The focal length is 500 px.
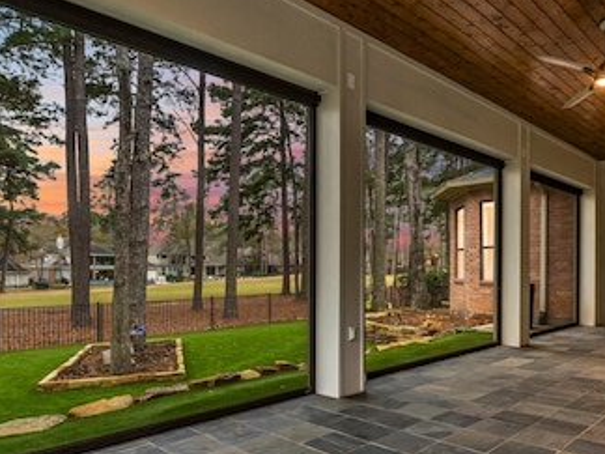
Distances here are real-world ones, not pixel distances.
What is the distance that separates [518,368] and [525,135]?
3324 millimetres

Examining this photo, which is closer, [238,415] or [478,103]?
[238,415]

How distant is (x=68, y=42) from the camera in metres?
4.27

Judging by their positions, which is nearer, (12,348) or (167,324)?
(12,348)

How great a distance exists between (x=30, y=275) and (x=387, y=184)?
6.61 metres

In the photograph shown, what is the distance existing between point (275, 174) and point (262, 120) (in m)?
0.69

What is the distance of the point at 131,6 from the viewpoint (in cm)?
308

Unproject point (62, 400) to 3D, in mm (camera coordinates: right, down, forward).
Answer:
(-1857, 1379, 4024)

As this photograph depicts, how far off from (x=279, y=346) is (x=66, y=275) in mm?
2547

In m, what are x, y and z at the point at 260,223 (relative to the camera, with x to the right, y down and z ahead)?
(-0.45, -0.02, 5.86)

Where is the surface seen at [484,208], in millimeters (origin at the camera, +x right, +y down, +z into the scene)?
(3503, -338, 9240)

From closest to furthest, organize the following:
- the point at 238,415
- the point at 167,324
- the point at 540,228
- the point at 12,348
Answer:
the point at 238,415, the point at 12,348, the point at 167,324, the point at 540,228

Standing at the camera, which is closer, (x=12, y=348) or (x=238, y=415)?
(x=238, y=415)

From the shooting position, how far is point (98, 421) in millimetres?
3679

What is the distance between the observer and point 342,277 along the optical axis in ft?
13.6

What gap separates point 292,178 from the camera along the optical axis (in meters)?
5.99

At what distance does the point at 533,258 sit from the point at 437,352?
3401 mm

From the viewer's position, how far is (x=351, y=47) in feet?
14.4

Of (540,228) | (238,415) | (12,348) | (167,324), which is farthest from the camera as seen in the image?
(540,228)

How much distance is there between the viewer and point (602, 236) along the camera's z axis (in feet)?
28.4

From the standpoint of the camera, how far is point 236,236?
559cm

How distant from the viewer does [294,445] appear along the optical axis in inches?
117

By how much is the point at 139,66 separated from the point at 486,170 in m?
5.79
